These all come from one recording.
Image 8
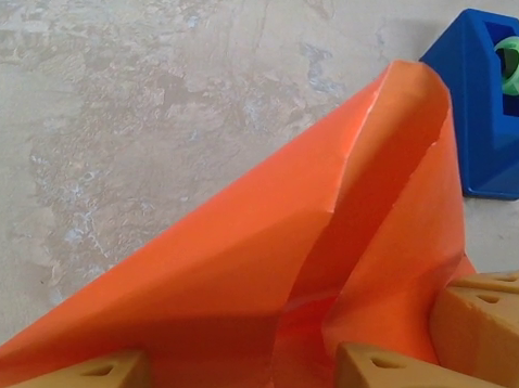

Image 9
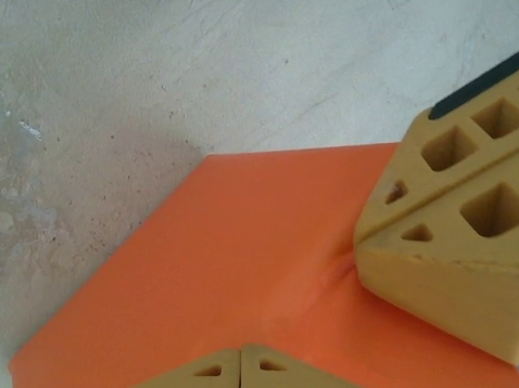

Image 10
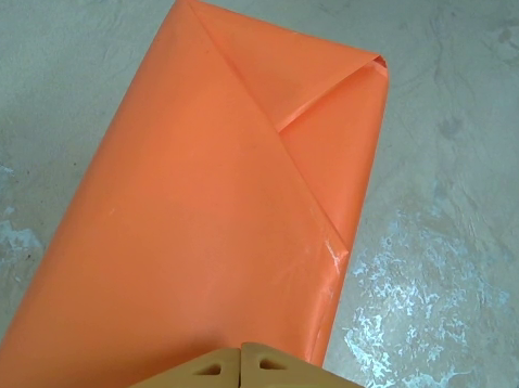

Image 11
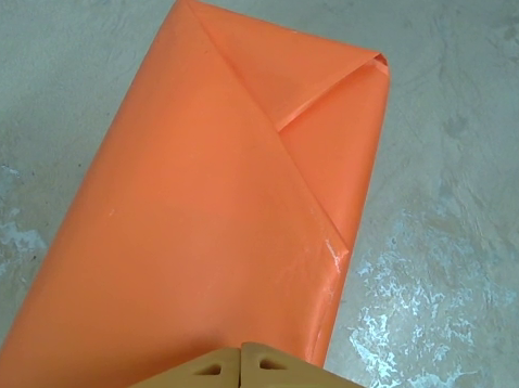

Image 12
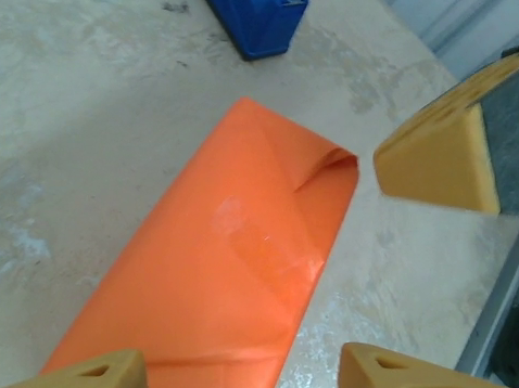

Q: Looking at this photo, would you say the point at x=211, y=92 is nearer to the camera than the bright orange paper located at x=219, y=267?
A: Nope
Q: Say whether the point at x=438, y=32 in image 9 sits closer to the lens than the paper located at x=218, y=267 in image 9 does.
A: Nope
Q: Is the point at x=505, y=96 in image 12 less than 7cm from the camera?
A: Nope
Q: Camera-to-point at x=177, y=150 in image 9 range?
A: About 24.0cm
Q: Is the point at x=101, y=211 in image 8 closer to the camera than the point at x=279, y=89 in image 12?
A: Yep
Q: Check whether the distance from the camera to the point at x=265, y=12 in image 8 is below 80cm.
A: Yep
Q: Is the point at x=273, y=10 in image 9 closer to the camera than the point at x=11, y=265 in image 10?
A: Nope
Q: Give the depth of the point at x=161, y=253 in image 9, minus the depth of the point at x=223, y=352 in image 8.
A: 8.3cm
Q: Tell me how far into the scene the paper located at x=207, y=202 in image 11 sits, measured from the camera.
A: About 10.1cm
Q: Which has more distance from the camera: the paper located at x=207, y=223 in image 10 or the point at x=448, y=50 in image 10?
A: The point at x=448, y=50 in image 10
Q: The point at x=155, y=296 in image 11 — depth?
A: About 9.2cm
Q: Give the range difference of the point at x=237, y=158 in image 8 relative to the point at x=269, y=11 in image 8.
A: About -8.8cm
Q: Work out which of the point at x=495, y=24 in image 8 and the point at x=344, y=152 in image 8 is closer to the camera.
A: The point at x=344, y=152 in image 8
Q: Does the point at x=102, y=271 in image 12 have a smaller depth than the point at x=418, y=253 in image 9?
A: Nope
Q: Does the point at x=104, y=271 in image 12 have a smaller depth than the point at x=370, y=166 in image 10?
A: Nope
